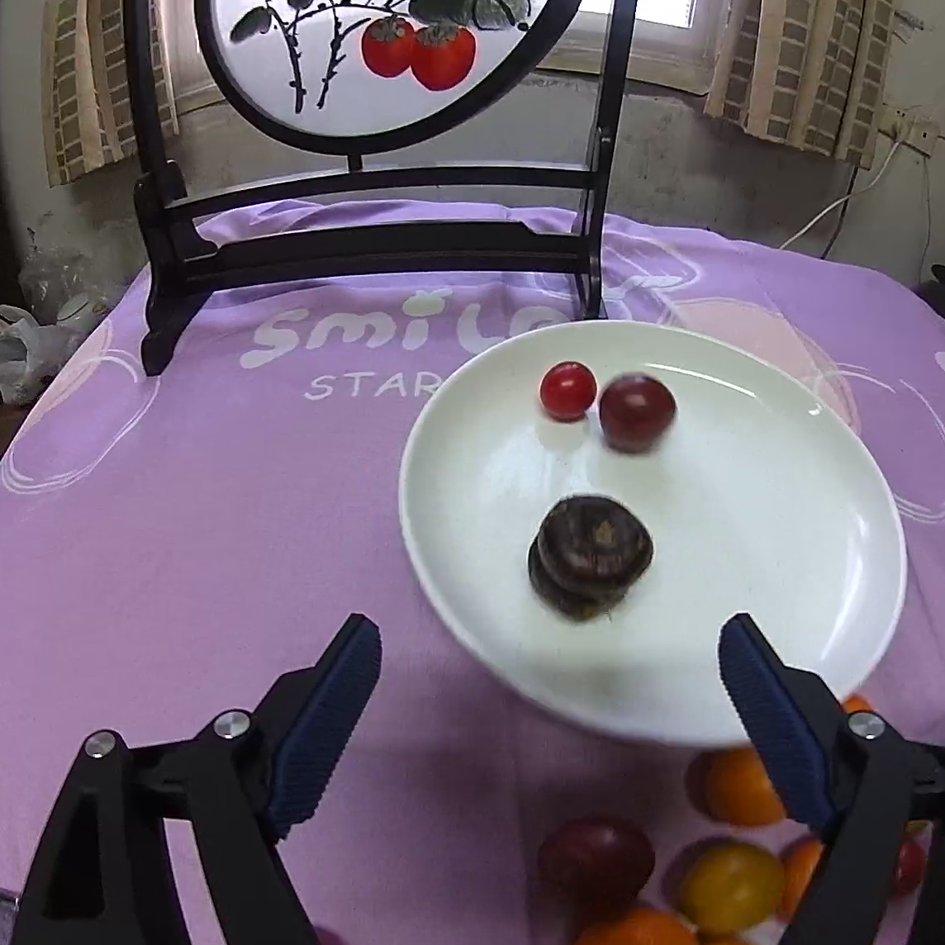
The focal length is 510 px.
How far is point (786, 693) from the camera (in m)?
0.08
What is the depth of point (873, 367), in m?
0.35
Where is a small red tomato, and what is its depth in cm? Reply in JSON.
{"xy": [567, 390], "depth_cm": 27.0}
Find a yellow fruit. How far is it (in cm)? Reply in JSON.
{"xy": [729, 888], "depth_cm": 12.4}
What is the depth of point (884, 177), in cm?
77.3
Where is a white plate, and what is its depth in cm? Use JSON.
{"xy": [787, 541], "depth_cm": 24.7}
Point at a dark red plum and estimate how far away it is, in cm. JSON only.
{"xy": [636, 412], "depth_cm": 25.4}
